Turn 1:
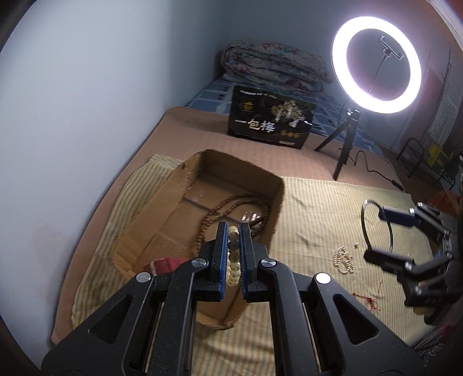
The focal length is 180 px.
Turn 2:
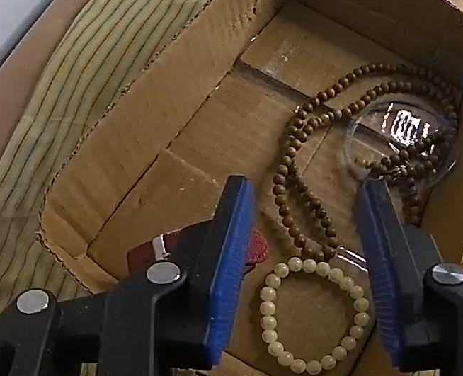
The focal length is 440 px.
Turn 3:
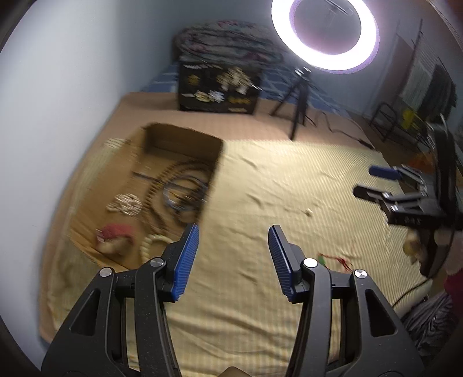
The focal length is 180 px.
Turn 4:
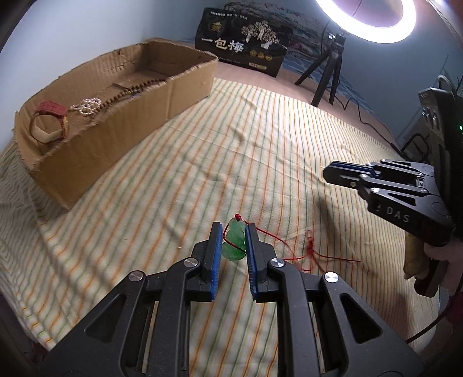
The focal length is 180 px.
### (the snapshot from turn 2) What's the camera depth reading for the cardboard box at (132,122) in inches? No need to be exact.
9 inches

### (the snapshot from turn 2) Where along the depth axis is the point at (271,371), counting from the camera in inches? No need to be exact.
8 inches

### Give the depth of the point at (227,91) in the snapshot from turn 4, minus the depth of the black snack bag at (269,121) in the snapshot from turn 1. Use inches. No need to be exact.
-8 inches

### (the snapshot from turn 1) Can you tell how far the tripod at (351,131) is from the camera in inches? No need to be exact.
15 inches

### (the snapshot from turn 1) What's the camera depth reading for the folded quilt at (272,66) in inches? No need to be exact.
37 inches

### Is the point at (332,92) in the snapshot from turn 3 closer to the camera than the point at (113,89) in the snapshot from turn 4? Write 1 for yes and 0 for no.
0

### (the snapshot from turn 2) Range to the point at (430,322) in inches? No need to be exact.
3 inches

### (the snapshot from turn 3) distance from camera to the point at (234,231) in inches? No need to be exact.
11 inches

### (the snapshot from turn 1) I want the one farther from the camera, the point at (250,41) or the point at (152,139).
the point at (250,41)

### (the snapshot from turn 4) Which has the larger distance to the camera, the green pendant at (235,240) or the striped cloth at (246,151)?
the striped cloth

